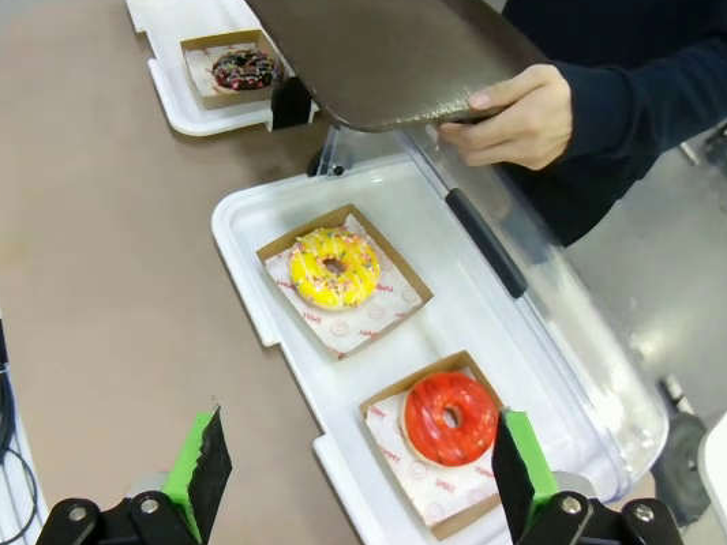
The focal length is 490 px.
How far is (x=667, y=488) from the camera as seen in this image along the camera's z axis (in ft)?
3.53

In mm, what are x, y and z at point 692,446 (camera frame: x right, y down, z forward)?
(964, 497, 1151)

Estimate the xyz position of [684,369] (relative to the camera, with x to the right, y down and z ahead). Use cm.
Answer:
(131.9, 38.9, 170.1)

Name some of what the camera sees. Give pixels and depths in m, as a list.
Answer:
- red donut [448, 416]: 0.453 m

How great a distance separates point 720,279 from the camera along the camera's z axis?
2.06m

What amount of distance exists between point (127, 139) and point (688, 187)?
9.410ft

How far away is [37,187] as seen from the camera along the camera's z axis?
50.7cm

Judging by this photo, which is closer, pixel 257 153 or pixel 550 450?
pixel 550 450

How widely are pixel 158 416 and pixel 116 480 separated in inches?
2.91

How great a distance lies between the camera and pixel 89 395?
16.10 inches

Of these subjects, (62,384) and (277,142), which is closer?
(62,384)

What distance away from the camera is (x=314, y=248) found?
509mm

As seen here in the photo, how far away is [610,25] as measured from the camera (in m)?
0.49

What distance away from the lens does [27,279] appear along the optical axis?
0.45 meters

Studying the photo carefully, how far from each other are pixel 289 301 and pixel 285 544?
23.3 cm

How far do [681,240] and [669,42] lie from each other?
208.1cm

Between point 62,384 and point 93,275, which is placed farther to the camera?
point 93,275

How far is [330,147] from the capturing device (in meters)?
0.52
